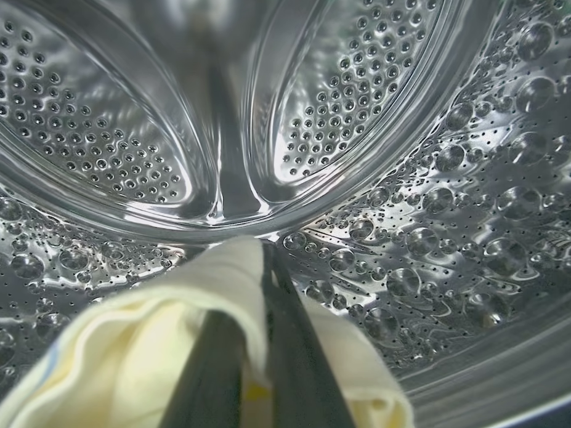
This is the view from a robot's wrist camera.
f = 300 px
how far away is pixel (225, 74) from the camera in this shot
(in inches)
10.4
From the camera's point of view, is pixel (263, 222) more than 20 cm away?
yes
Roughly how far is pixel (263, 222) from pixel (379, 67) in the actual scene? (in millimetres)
199
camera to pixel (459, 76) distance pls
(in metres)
0.278
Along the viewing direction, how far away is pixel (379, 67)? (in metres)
0.291
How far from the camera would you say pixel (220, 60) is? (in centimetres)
25.6
